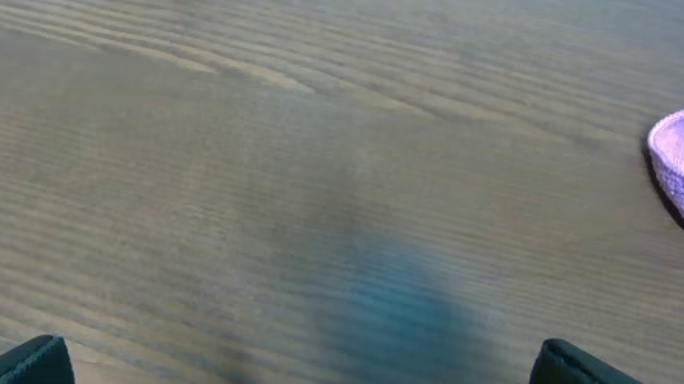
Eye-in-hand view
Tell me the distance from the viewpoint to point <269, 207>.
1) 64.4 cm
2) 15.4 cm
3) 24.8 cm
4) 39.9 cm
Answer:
3)
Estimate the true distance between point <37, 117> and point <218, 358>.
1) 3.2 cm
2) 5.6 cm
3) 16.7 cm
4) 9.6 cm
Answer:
3)
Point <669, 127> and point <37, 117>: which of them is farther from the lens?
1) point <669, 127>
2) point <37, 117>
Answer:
1)
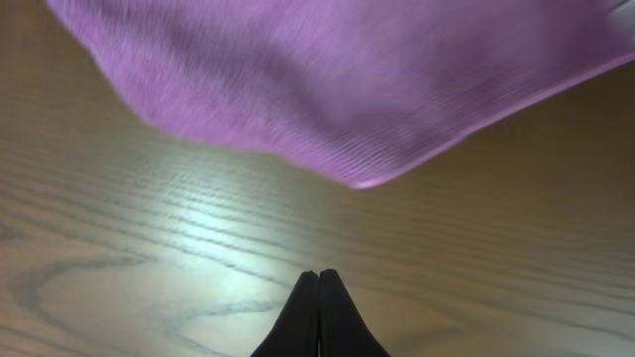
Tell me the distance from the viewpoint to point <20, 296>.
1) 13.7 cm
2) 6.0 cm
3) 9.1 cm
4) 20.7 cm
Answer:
4)
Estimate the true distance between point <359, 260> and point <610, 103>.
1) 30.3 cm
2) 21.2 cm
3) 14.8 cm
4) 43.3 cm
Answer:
3)
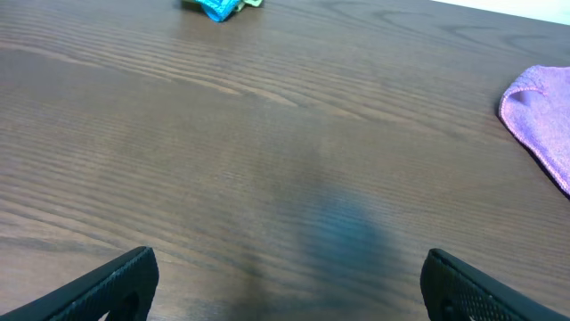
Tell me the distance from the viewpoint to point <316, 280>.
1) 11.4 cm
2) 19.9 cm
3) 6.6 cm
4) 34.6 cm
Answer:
2)
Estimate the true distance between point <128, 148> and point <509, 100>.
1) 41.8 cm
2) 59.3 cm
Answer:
1)
